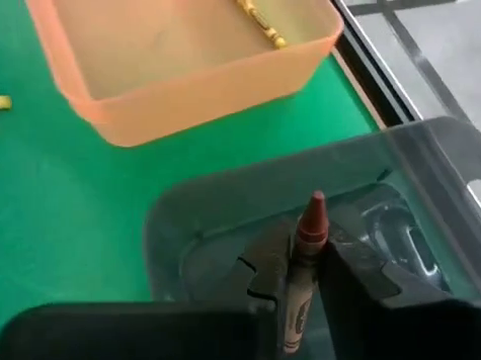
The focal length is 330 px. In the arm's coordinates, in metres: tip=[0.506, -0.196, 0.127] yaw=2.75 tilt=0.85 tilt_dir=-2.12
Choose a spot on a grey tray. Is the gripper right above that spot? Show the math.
Grey tray: at (442, 202)
Spot straight below the gripper: (309, 234)
Gap right in the picture ≈ 0.123 m
Gap up in the picture ≈ 0.057 m
Picture right, in the arm's axes = (cos(yaw), sin(yaw)) = (cos(2.75), sin(2.75)) = (-0.924, 0.382)
Picture up, in the arm's axes = (-sin(yaw), cos(yaw)) = (-0.382, -0.924)
Move = gap right × picture right + gap up × picture up = 0.123 × (-0.924, 0.382) + 0.057 × (-0.382, -0.924) = (-0.135, -0.006) m
New position = tip + move = (0.506, -0.196) + (-0.135, -0.006) = (0.371, -0.202) m
Length of the move = √((-0.135)² + (-0.006)²) = 0.135 m
Lined up (within 0.02 m)? 0.135 ≥ 0.02, so no
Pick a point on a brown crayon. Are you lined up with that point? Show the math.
Brown crayon: at (309, 228)
Spot straight below the gripper: (309, 234)
Gap right in the picture ≈ -0.006 m
Gap up in the picture ≈ -0.006 m
Picture right, in the arm's axes = (cos(yaw), sin(yaw)) = (cos(2.75), sin(2.75)) = (-0.924, 0.382)
Picture up, in the arm's axes = (-sin(yaw), cos(yaw)) = (-0.382, -0.924)
Move = gap right × picture right + gap up × picture up = -0.006 × (-0.924, 0.382) + (-0.006) × (-0.382, -0.924) = (0.008, 0.003) m
New position = tip + move = (0.506, -0.196) + (0.008, 0.003) = (0.514, -0.193) m
Length of the move = √(0.008² + 0.003²) = 0.009 m
Lined up (within 0.02 m)? 0.009 < 0.02, so yes
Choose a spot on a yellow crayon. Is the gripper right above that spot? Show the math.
Yellow crayon: at (258, 20)
Spot straight below the gripper: (309, 234)
Gap right in the picture ≈ -0.011 m
Gap up in the picture ≈ 0.229 m
Picture right, in the arm's axes = (cos(yaw), sin(yaw)) = (cos(2.75), sin(2.75)) = (-0.924, 0.382)
Picture up, in the arm's axes = (-sin(yaw), cos(yaw)) = (-0.382, -0.924)
Move = gap right × picture right + gap up × picture up = -0.011 × (-0.924, 0.382) + 0.229 × (-0.382, -0.924) = (-0.077, -0.216) m
New position = tip + move = (0.506, -0.196) + (-0.077, -0.216) = (0.429, -0.412) m
Length of the move = √((-0.077)² + (-0.216)²) = 0.229 m
Lined up (within 0.02 m)? 0.229 ≥ 0.02, so no
